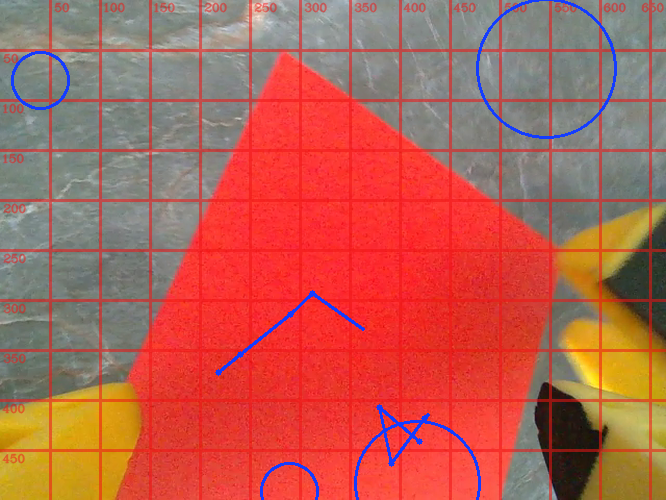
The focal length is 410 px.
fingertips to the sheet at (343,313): 7.9 cm
